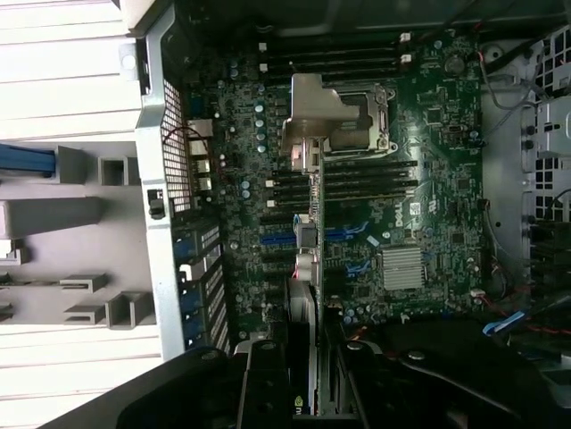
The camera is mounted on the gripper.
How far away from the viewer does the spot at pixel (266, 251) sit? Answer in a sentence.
The spot at pixel (266, 251) sits 383 mm from the camera.
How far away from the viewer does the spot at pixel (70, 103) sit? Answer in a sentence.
The spot at pixel (70, 103) sits 387 mm from the camera.
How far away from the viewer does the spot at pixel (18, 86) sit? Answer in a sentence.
The spot at pixel (18, 86) sits 386 mm from the camera.
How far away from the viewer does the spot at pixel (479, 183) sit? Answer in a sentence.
The spot at pixel (479, 183) sits 377 mm from the camera.
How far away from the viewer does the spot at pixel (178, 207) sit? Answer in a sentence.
The spot at pixel (178, 207) sits 304 mm from the camera.
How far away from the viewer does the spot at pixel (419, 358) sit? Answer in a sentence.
The spot at pixel (419, 358) sits 100 mm from the camera.
